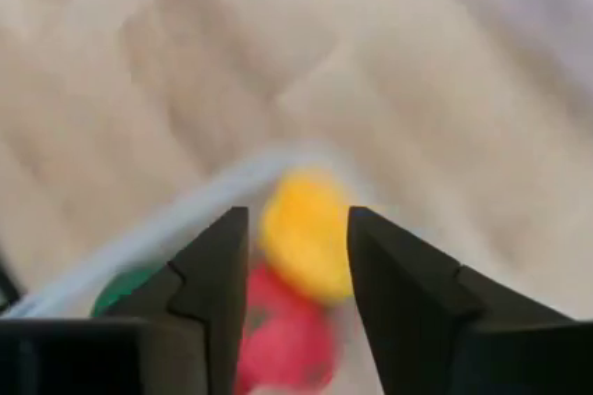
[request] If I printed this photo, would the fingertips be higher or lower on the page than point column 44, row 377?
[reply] Higher
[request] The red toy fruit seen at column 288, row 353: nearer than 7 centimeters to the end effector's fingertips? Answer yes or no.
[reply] No
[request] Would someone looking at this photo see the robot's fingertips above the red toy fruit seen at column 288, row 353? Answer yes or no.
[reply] Yes
